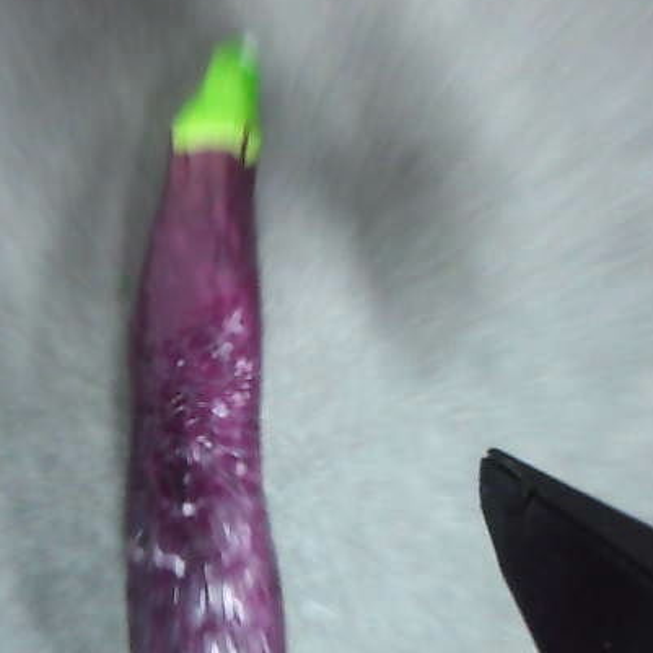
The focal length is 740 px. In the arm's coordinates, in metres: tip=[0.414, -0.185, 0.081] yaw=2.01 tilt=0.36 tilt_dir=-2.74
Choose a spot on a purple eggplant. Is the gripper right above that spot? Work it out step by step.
Purple eggplant: at (205, 600)
Spot straight below the gripper: (231, 450)
Error right in the picture ≈ -0.006 m
Error up in the picture ≈ -0.031 m
Picture right, in the arm's axes = (cos(yaw), sin(yaw)) = (cos(2.01), sin(2.01)) = (-0.425, 0.905)
Picture up, in the arm's axes = (-sin(yaw), cos(yaw)) = (-0.905, -0.425)
Move = error right × picture right + error up × picture up = -0.006 × (-0.425, 0.905) + (-0.031) × (-0.905, -0.425) = (0.031, 0.008) m
Goal = tip + move = (0.414, -0.185) + (0.031, 0.008) = (0.445, -0.177) m
Length of the move = √(0.031² + 0.008²) = 0.032 m
Lined up (within 0.02 m)? 0.032 ≥ 0.02, so no
